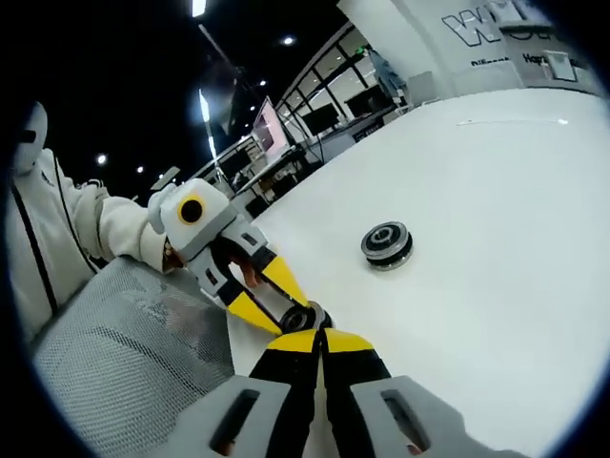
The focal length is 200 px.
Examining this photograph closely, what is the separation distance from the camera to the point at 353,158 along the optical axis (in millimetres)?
543

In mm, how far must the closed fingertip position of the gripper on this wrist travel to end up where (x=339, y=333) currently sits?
30

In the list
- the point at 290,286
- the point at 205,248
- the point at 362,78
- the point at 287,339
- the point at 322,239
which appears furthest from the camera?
the point at 362,78

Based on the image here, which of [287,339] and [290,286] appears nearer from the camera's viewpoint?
[287,339]

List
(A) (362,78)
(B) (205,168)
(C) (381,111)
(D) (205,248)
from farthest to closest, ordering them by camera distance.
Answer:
1. (B) (205,168)
2. (A) (362,78)
3. (C) (381,111)
4. (D) (205,248)

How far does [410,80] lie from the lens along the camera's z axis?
162.2cm

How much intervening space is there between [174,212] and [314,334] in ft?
0.51

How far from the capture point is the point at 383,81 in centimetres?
177.4

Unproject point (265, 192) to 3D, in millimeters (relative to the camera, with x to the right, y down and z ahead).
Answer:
(-991, -829, 3859)

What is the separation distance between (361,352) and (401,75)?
2.69 meters

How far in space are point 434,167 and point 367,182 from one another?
4.75 inches

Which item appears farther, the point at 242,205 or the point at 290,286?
the point at 242,205

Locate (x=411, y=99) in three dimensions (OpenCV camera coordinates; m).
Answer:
(1.131, -1.585, 1.794)

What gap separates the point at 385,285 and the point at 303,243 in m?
0.16

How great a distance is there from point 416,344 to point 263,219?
0.50 m

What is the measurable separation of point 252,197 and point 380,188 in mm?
3810

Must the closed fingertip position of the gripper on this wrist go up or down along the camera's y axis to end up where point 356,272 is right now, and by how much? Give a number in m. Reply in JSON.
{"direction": "up", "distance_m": 0.028}

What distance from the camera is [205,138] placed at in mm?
3993

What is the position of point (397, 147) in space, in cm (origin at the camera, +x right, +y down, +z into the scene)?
(19.0, -20.0, 40.7)

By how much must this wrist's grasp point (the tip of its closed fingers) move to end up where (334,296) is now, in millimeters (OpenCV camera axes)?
(12, -9, 39)

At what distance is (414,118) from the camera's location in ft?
1.99

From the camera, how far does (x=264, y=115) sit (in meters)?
0.75

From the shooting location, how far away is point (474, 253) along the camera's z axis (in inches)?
4.29

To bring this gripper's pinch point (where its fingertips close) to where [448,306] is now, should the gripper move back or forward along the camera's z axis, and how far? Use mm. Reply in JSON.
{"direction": "back", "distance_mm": 30}

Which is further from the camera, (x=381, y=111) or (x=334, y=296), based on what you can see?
(x=381, y=111)

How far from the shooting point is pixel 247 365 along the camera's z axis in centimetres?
14.5

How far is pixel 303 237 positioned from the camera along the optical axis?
29.7 centimetres
